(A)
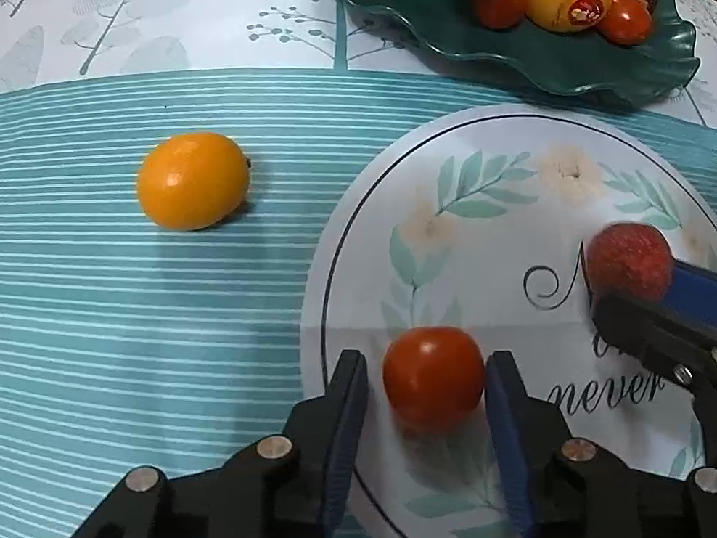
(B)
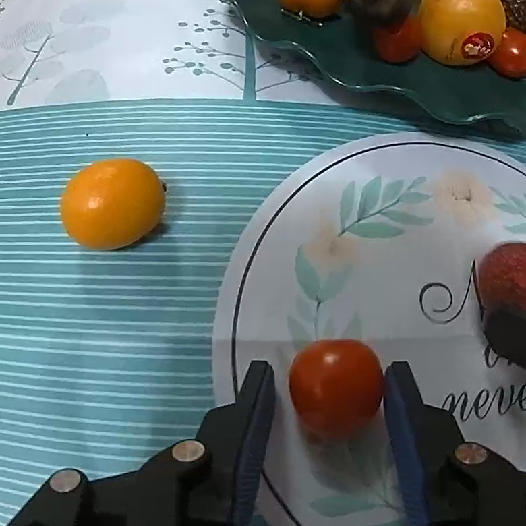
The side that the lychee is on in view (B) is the right.
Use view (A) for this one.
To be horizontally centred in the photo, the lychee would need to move left.
